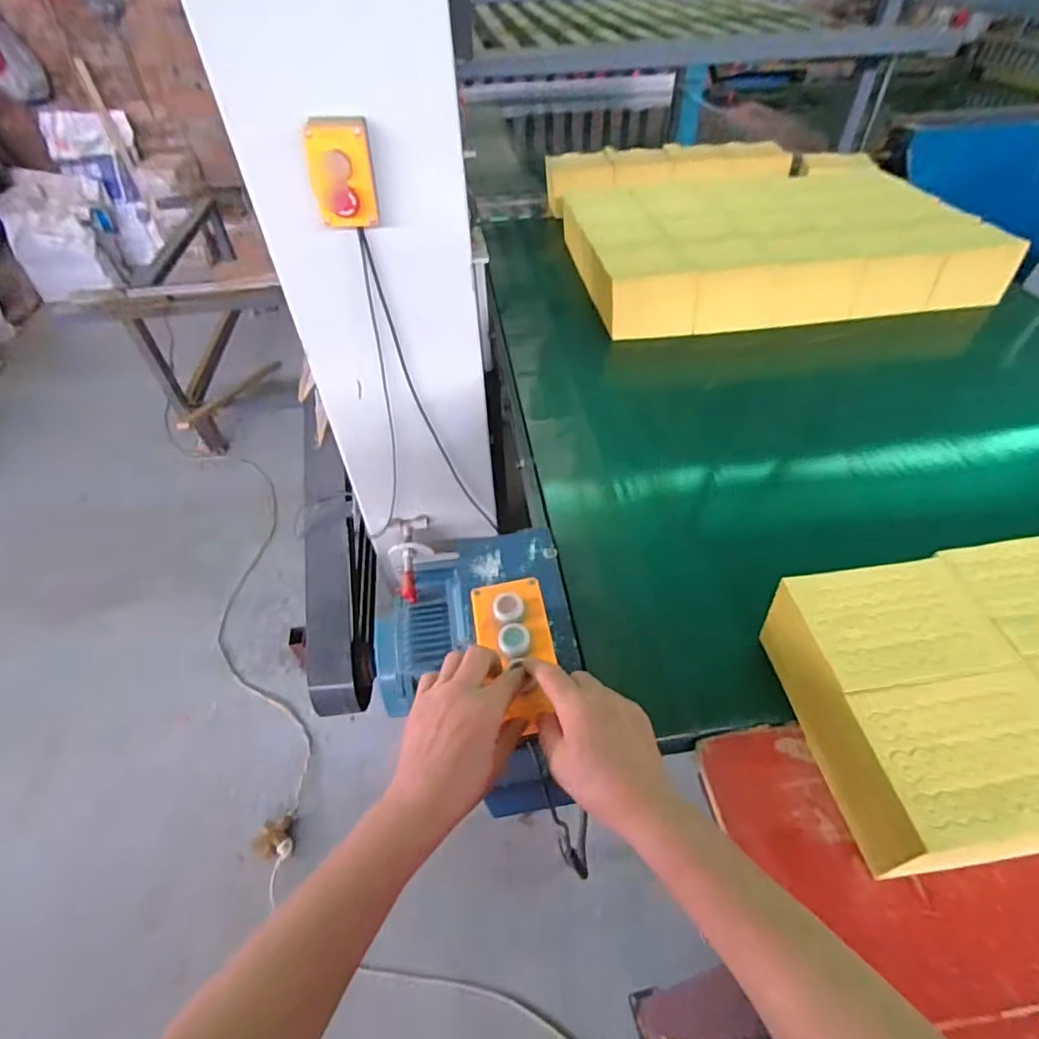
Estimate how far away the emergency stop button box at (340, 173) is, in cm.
71.4
